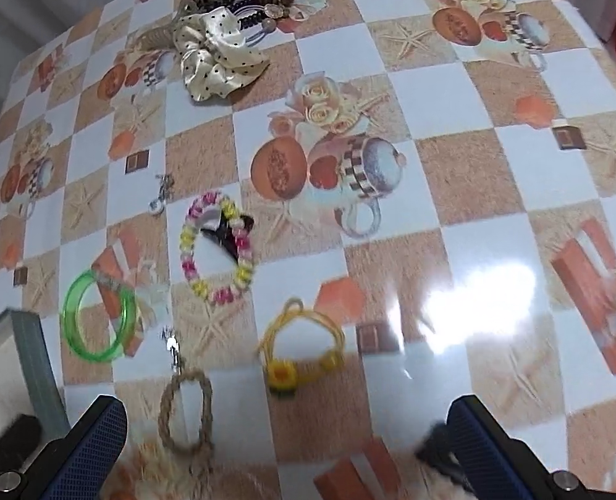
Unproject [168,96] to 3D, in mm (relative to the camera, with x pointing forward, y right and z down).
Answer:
(318, -126, -146)

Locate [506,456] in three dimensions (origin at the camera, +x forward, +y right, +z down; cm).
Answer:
(7.1, 4.8, 4.7)

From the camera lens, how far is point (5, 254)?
325 mm

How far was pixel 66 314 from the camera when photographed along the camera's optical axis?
0.929 ft

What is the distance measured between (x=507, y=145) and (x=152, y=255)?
0.894ft

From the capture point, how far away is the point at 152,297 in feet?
0.872

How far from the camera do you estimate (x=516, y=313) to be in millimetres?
207

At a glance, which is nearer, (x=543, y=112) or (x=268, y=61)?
(x=543, y=112)

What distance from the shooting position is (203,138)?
29.3 centimetres

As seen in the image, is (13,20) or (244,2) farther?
(13,20)

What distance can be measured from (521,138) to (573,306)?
0.394 feet

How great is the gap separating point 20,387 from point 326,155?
346mm

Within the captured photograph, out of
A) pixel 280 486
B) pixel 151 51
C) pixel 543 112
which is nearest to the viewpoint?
pixel 280 486

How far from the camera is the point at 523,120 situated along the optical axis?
23.6cm

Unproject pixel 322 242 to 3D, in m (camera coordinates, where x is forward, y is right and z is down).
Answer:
(0.246, 0.010, -0.005)

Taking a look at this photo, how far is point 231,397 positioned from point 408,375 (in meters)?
0.115

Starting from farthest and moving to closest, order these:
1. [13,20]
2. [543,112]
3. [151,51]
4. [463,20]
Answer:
1. [13,20]
2. [151,51]
3. [463,20]
4. [543,112]

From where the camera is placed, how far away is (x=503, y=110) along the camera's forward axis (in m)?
0.242

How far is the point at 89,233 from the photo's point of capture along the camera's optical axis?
0.978ft

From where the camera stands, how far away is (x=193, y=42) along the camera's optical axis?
0.288m

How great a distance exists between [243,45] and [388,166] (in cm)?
14.2

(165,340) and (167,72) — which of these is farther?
(167,72)

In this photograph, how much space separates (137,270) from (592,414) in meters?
0.342
